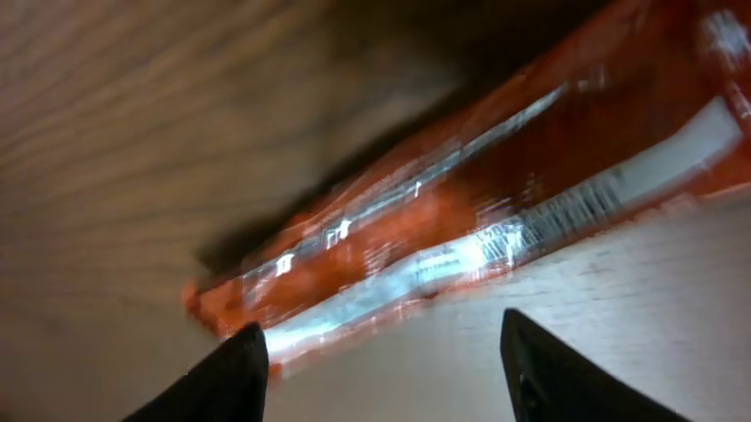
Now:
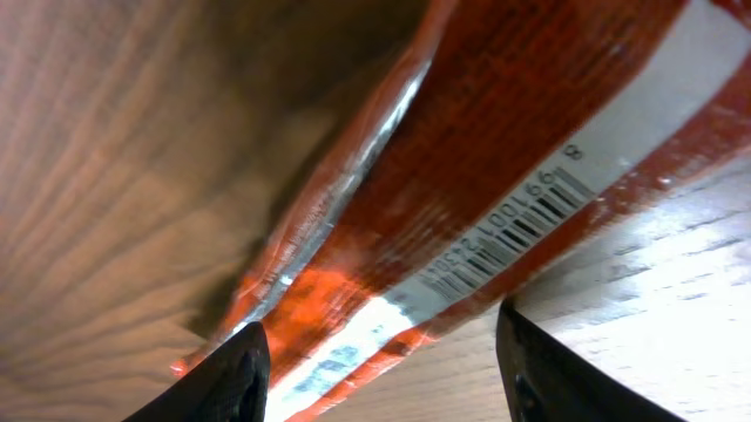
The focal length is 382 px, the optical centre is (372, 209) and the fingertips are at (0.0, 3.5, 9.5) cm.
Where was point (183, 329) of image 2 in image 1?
[192, 257]
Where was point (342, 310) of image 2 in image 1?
[385, 255]
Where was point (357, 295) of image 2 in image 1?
[406, 245]
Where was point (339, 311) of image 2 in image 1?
[383, 255]
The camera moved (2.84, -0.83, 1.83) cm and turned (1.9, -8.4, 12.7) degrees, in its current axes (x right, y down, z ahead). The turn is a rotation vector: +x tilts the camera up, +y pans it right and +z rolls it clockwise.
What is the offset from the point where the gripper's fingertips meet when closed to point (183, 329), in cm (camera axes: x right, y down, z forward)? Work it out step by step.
In image 1: (192, 257)
Lens distortion: small
Corrected for the turn = (192, 257) rotated by (-1.9, 8.4, -12.7) degrees = (270, 298)
Parallax in x = 270 - 183 = 87 px
Pixels from centre = 270 - 372 = -102 px
Depth = (focal length * move right - pixels from centre * move ahead) / parallax = (382 * 2.84 - (-102) * 1.83) / 87 = (1084.88 - (-186.66)) / 87 = 1271.54 / 87 = 14.6 cm
Right of the camera = (x - centre x) * depth / focal length = (183 - 372) * 14.6 / 382 = -7.2 cm
Down from the camera = (y - centre y) * depth / focal length = (329 - 209) * 14.6 / 382 = 4.6 cm
From the fingertips = (right, down, depth) - fingertips = (-7.2, 4.6, 14.6) - (0.0, 3.5, 9.5) = (-7.2, 1.1, 5.1) cm
Between the fingers? no
